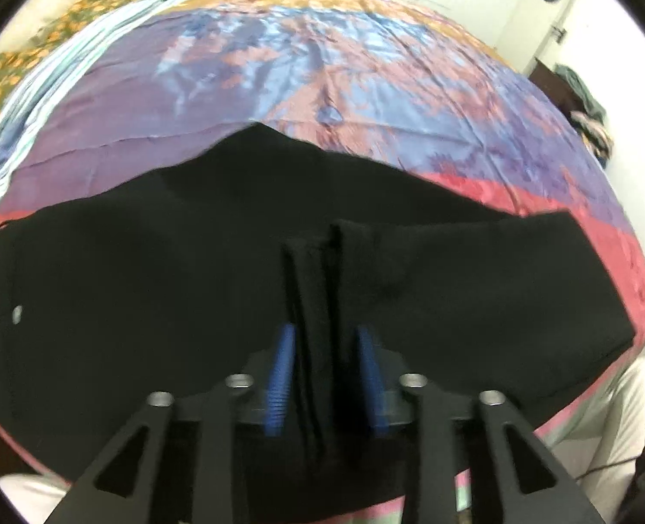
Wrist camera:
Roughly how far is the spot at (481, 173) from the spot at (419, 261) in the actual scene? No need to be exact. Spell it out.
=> one hundred seventy-six millimetres
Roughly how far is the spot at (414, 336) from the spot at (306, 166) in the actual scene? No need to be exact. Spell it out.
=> one hundred twenty-three millimetres
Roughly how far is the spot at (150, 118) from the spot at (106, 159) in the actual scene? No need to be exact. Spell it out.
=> sixty-five millimetres
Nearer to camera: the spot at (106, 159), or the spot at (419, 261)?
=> the spot at (419, 261)
